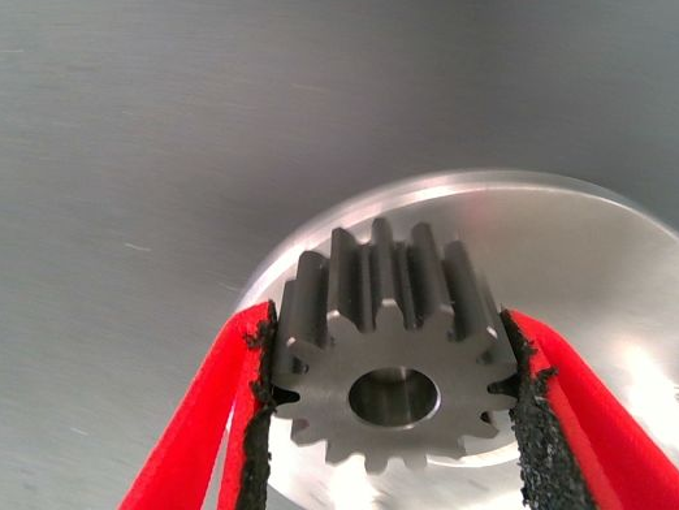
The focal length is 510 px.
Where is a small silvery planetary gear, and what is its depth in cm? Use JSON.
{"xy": [392, 361], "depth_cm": 7.9}
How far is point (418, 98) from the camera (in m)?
0.10
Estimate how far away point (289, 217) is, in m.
0.12
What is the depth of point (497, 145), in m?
0.11
